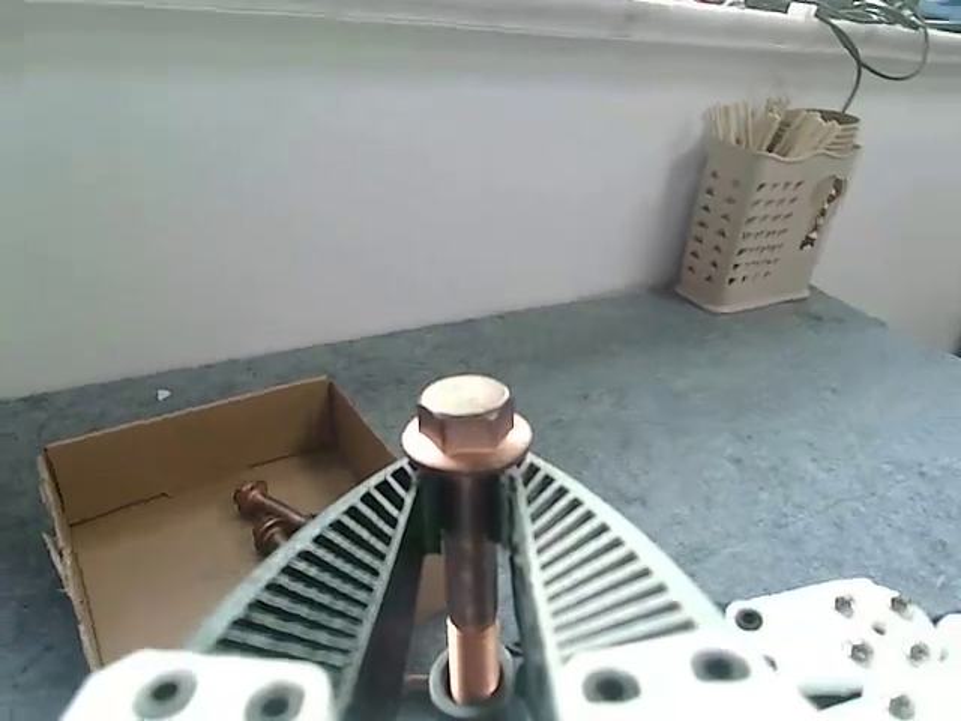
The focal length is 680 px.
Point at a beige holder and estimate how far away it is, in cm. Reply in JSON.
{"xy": [766, 209], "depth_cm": 61.8}
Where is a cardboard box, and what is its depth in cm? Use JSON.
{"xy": [147, 547], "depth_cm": 35.1}
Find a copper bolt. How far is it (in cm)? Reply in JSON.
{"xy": [268, 532], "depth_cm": 34.8}
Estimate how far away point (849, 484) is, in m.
0.453
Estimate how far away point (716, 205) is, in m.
0.633
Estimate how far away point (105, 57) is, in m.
0.387
